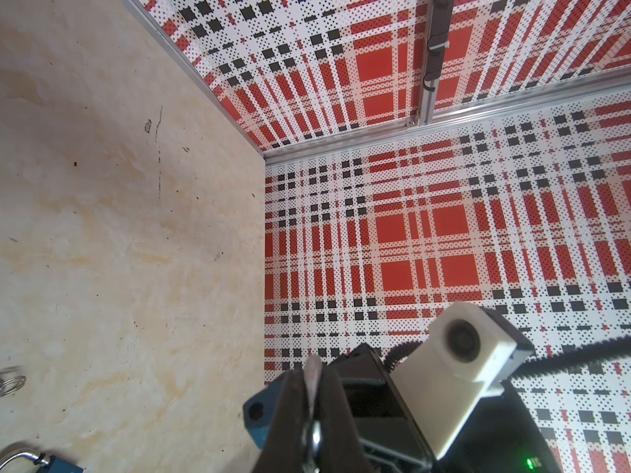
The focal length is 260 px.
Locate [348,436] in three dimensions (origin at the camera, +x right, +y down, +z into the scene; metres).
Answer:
(0.008, 0.045, 0.065)

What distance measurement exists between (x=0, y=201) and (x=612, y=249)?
948mm

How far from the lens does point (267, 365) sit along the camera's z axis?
0.713 m

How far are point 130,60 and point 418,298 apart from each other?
0.688 meters

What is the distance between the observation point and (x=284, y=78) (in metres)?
0.586

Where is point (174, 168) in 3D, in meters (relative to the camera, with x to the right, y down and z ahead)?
(-0.232, -0.105, 0.430)

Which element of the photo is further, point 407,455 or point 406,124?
point 406,124

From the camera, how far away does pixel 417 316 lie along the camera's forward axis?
0.636m

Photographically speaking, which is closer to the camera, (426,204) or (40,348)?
(40,348)

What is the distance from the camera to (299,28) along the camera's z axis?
19.07 inches

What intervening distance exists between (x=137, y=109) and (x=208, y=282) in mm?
278

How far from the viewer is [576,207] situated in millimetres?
590

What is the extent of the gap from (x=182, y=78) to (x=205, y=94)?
0.082 m

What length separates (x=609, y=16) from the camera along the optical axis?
0.483m

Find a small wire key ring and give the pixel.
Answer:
(2, 387)

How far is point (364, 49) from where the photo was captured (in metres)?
0.523

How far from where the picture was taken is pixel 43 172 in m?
0.262

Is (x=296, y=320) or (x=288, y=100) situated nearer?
(x=288, y=100)
